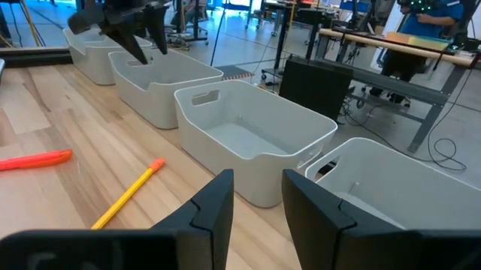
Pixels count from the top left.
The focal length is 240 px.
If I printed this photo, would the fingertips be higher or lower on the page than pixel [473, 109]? In the photo, the fingertips appear lower than pixel [473, 109].
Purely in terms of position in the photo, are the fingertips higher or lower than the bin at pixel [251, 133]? In the photo, the fingertips appear lower than the bin at pixel [251, 133].
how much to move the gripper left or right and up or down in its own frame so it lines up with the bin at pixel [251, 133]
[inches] Move the gripper 0.4 in right and 3.4 in down.
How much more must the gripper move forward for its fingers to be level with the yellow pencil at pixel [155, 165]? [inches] 7.3 in forward.
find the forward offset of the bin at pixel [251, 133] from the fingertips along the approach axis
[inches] Around 11.8 in to go.
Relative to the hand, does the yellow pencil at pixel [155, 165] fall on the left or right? The answer is left.
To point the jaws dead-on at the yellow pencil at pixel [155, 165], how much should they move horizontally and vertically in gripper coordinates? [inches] Go 4.6 in left and 3.5 in down.
